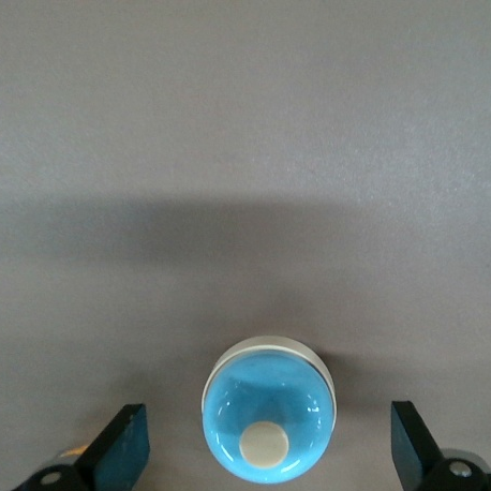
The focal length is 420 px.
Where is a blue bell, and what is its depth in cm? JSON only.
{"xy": [270, 411], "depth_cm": 17.0}
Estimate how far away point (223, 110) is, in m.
0.187
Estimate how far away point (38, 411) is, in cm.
21.2
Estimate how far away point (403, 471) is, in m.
0.132
